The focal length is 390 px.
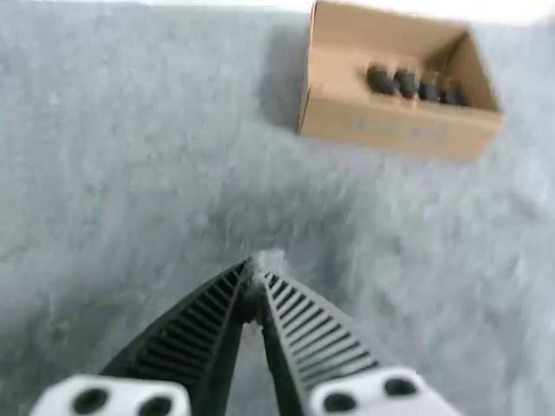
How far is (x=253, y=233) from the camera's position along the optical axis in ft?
0.831

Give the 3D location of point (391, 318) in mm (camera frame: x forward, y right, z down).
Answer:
(229, 67, 65)

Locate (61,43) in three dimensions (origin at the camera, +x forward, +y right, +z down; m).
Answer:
(0.338, -0.186, -0.141)

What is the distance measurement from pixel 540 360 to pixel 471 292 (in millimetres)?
51

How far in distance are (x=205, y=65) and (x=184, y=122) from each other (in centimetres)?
7.4

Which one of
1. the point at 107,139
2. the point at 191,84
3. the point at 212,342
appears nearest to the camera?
the point at 212,342

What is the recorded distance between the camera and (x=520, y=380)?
0.217 metres

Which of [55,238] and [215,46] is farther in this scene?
[215,46]

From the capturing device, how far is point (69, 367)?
0.646 feet

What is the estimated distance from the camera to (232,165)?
0.284m

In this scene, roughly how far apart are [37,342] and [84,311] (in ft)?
0.084

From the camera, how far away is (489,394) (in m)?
0.210

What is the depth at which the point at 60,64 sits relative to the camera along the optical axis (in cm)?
32.3

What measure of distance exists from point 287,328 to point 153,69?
0.298 m

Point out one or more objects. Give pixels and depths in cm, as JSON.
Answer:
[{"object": "box", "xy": [395, 131], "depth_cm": 30.6}]

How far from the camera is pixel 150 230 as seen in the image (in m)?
0.246

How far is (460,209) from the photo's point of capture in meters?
0.284

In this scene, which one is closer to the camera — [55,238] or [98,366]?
[98,366]
